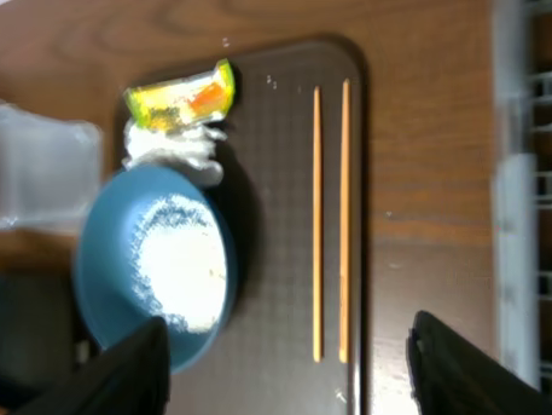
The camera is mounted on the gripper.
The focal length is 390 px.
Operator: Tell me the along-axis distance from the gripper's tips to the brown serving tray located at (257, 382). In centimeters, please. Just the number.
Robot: 20.0
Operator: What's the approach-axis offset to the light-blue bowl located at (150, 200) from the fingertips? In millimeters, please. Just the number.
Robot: 325
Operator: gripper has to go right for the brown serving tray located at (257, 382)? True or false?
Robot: false
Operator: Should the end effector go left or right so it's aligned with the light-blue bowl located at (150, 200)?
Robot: left
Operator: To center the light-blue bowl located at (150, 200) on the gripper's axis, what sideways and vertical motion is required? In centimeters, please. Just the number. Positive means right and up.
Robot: -14.9, -10.6
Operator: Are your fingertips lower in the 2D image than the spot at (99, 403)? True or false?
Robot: false
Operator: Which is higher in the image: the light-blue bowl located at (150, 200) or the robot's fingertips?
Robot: the light-blue bowl located at (150, 200)
